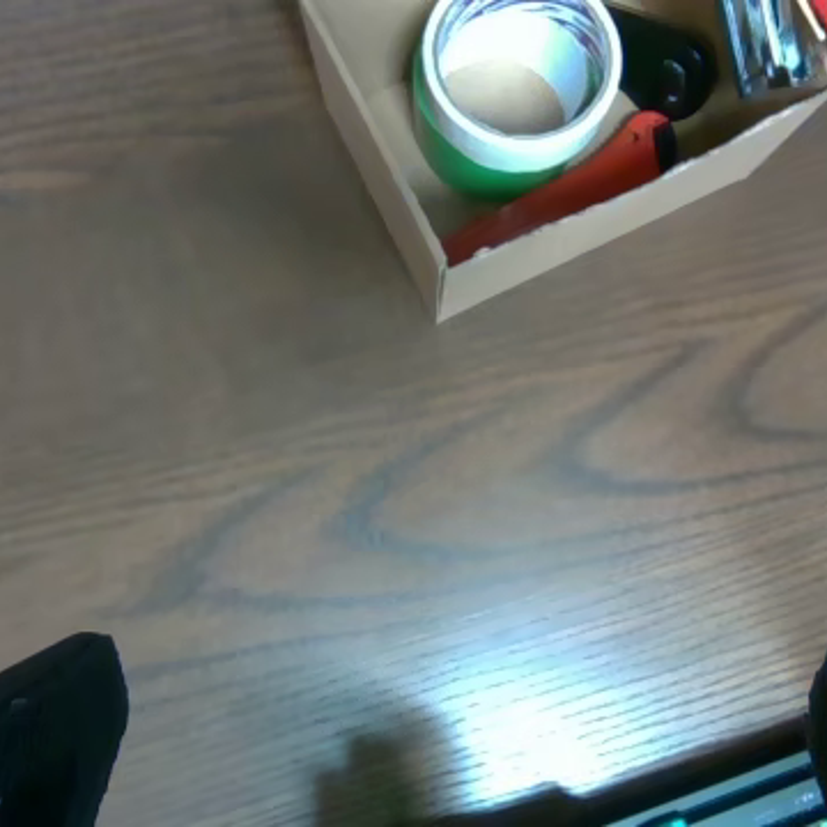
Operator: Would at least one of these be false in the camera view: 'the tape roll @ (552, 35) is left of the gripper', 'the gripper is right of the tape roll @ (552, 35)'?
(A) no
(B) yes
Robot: (B) yes
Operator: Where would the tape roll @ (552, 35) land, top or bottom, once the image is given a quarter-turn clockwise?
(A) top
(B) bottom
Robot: (B) bottom
